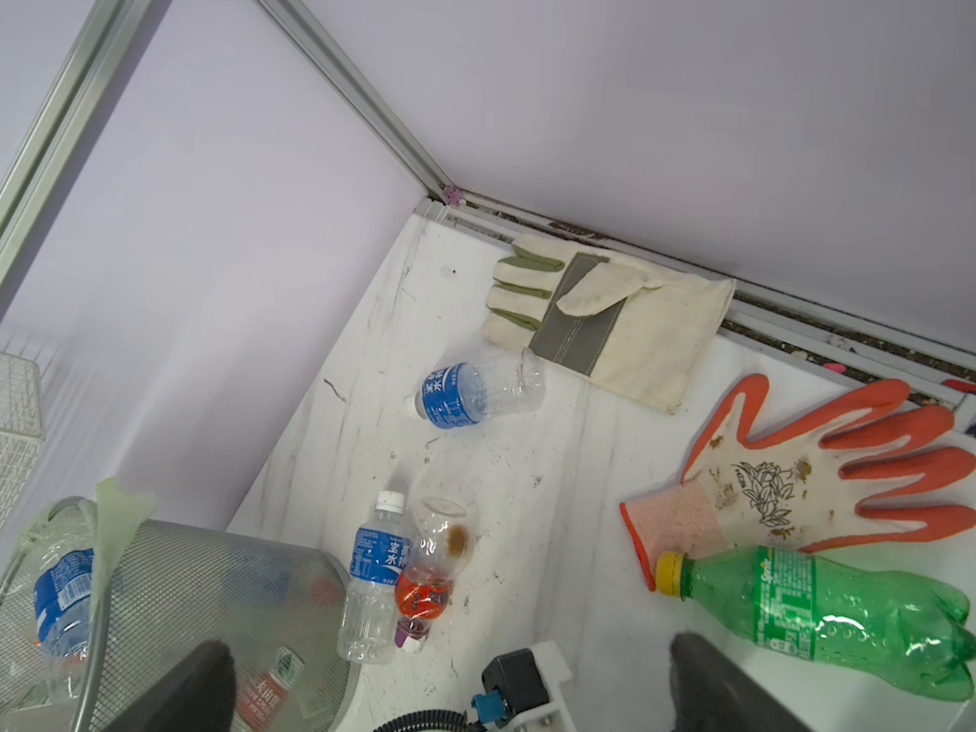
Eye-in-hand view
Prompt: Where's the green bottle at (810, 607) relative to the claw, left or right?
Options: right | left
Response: right

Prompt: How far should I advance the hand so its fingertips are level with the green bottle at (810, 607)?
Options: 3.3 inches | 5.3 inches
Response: 5.3 inches

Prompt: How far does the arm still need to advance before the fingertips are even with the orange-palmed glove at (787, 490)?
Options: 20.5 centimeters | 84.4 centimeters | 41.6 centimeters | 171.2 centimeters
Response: 20.5 centimeters

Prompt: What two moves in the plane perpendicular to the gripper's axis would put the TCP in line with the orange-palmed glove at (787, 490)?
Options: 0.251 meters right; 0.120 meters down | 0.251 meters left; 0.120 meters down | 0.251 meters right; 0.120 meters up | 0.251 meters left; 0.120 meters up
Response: 0.251 meters right; 0.120 meters down

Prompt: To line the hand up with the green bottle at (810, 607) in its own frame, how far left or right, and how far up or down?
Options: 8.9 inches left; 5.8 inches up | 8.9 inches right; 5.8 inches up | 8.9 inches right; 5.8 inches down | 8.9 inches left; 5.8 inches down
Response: 8.9 inches right; 5.8 inches down

